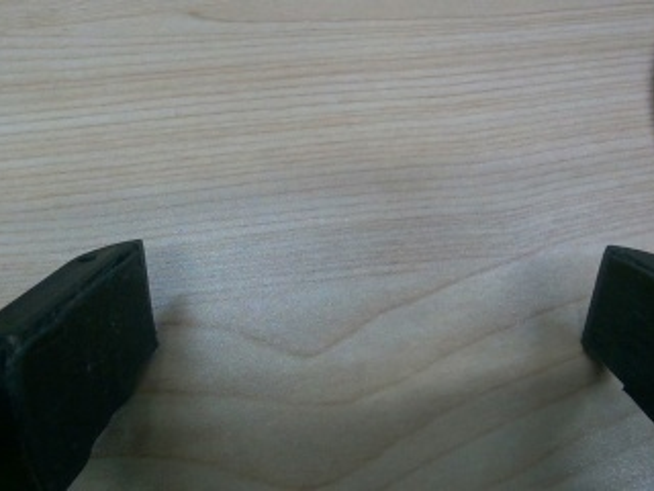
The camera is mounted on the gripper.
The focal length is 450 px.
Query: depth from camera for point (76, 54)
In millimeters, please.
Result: 149 millimeters
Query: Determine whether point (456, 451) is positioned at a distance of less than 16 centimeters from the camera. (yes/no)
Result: yes
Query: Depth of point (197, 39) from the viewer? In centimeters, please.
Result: 15.3 centimeters
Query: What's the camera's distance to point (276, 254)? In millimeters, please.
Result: 126 millimeters
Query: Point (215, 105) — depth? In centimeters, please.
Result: 14.3 centimeters
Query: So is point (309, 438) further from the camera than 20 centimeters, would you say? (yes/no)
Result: no
